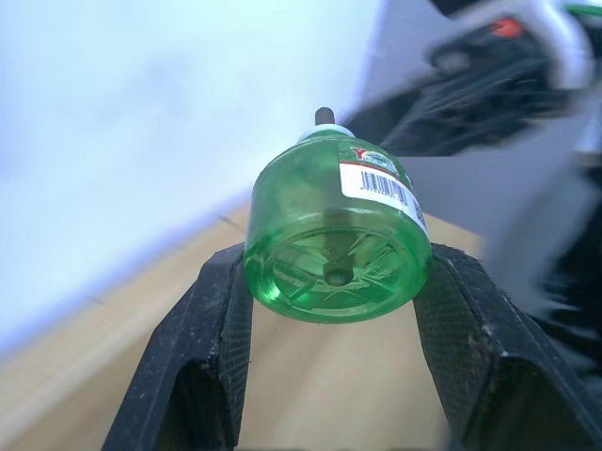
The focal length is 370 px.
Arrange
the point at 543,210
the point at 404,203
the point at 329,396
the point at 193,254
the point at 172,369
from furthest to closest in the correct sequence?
the point at 543,210 > the point at 193,254 > the point at 329,396 > the point at 404,203 > the point at 172,369

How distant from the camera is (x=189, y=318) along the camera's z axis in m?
0.065

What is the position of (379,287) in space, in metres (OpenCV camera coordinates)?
(0.019, 0.016, 0.088)

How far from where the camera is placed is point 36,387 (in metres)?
0.277

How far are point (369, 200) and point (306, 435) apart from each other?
0.800 feet

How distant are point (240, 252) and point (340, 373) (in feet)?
0.833

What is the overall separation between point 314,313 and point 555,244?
0.886m

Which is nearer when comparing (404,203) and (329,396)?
(404,203)

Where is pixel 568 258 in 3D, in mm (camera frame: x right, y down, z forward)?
(616, 85, 831)

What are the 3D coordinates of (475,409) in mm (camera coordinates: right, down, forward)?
(30, 32, 63)

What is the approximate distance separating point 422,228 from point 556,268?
37.86 inches

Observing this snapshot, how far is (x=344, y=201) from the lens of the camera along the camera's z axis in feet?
0.248

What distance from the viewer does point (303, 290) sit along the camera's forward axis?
8.9 centimetres

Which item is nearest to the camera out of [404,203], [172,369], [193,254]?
[172,369]

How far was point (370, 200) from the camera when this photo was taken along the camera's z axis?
3.00 inches

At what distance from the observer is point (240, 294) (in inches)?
3.14

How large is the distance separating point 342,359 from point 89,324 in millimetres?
224

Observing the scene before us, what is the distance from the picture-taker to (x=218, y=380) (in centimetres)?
5.9

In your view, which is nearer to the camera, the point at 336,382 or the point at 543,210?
the point at 336,382

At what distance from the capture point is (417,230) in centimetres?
7.9

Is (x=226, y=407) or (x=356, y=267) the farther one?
(x=356, y=267)

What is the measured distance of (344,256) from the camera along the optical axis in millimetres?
83
